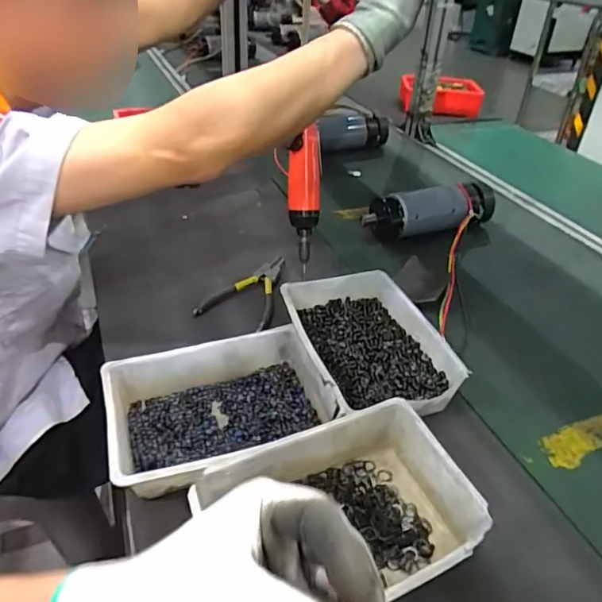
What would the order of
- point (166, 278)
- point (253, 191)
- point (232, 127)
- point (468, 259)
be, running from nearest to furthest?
point (232, 127) < point (166, 278) < point (468, 259) < point (253, 191)

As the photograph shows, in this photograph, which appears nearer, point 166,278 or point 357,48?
point 357,48

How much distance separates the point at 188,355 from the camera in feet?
1.72

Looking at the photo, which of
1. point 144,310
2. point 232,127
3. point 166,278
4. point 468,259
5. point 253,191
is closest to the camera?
point 232,127

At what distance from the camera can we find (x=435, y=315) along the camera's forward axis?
26.17 inches

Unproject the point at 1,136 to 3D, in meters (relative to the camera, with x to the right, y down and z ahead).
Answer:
(-0.256, -0.140, 0.435)

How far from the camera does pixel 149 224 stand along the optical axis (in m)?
0.81

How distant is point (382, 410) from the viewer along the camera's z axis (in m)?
0.46

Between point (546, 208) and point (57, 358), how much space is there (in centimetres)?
89.6

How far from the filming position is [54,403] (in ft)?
2.24

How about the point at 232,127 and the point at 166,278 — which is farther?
the point at 166,278

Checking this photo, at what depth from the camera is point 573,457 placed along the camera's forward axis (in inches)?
19.69

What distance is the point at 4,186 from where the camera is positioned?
1.468ft

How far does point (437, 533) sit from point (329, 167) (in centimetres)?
77.9

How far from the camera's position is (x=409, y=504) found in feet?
1.45

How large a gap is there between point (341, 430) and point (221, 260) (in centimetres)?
38.7

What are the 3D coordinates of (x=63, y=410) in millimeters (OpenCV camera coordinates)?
(-316, 145, 679)

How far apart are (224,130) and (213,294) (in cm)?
27.0

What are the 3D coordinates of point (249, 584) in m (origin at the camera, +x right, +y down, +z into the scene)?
(-0.022, 0.121, 0.217)

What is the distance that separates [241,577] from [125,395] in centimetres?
32.5

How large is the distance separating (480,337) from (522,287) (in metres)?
0.17

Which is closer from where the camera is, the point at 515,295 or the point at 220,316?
the point at 220,316

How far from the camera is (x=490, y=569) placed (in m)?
0.41
